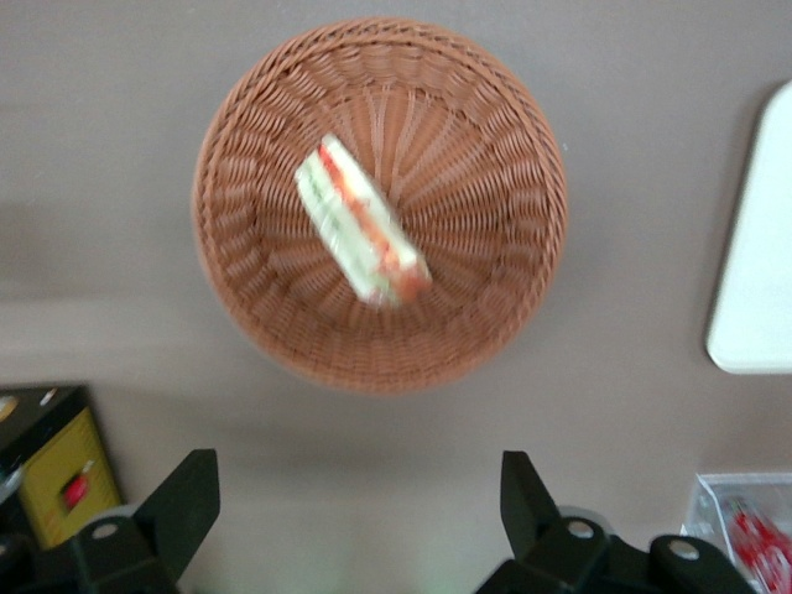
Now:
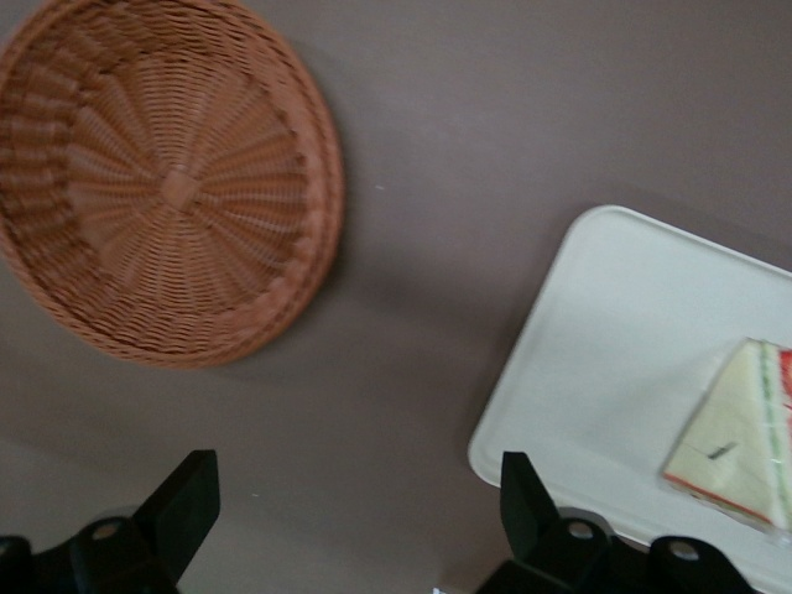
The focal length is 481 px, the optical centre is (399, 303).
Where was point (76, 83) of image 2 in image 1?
[258, 161]
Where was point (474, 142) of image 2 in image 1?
[648, 68]
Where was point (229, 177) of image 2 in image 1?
[426, 191]
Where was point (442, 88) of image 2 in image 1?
[604, 27]
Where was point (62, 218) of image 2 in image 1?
[280, 290]
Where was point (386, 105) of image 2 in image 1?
[554, 65]
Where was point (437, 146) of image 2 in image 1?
[613, 85]
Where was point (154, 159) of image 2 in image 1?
hidden
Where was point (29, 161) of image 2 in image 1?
[242, 250]
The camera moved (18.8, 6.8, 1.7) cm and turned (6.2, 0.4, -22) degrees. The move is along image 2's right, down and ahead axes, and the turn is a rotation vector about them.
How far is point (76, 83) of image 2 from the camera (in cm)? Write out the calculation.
In image 1: (258, 161)
Lens distortion: small
With the camera's turn undone = (258, 161) rotated by (-6.2, -0.4, 22) degrees = (311, 173)
Disparity in x = 311 - 76 = 235 px
Pixels from centre = 311 - 399 = -88 px
Depth = (focal length * move right - pixels from centre * move ahead) / disparity = (481 * 18.8 - (-88) * 1.7) / 235 = (9042.8 - (-149.6)) / 235 = 9192.4 / 235 = 39.1 cm
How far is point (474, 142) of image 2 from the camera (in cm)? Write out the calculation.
In image 1: (648, 68)
Lens distortion: small
With the camera's turn undone = (648, 68) rotated by (-6.2, -0.4, 22) degrees = (693, 232)
Disparity in x = 693 - 474 = 219 px
Pixels from centre = 693 - 399 = 294 px
Depth = (focal length * move right - pixels from centre * move ahead) / disparity = (481 * 18.8 - 294 * 1.7) / 219 = (9042.8 - 499.8) / 219 = 8543 / 219 = 39.0 cm
